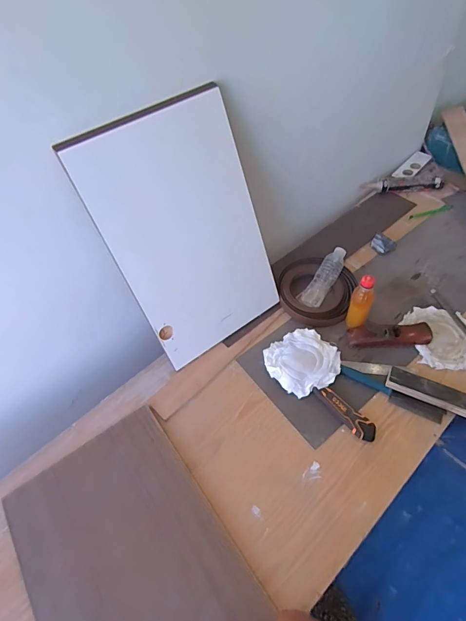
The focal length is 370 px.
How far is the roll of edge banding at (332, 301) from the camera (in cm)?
104.1
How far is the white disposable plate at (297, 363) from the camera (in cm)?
91.1
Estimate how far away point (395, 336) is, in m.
0.92
